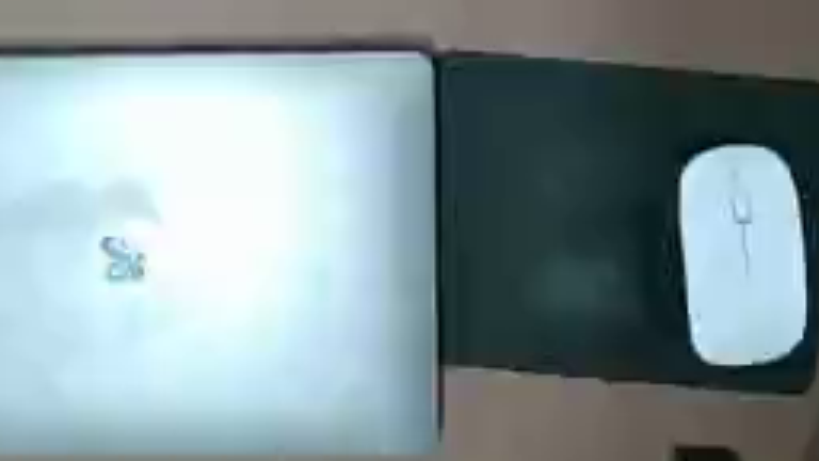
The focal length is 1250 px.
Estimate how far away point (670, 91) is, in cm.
60.3
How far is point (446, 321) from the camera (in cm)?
62.9
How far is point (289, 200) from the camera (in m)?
0.611
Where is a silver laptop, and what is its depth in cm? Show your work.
Location: (113, 254)
Edge pixels: (131, 56), (131, 452)
Span in the image = 452 - 56 = 396 px
Actual span ≈ 20.8 cm
Depth = focal length · actual span / span in the image = 1250 · 20.8 / 396 = 65.7 cm
